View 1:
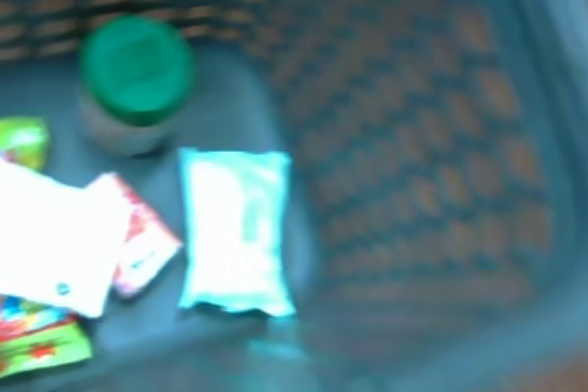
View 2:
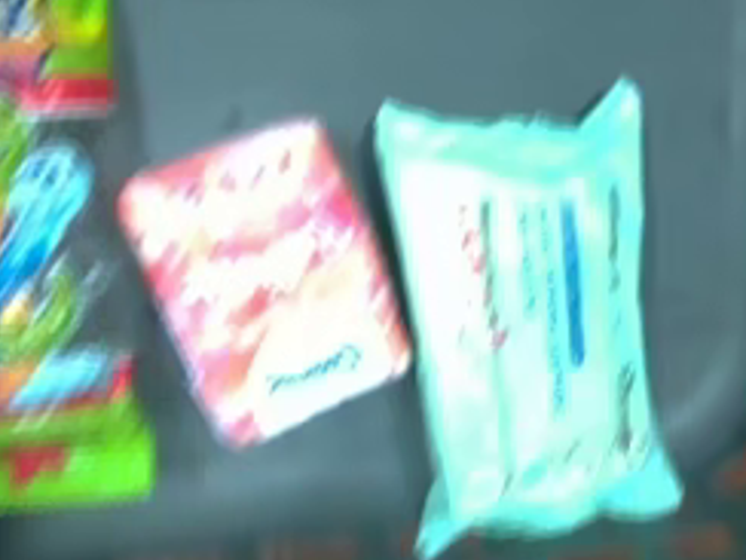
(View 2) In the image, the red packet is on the left.
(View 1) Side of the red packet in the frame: left.
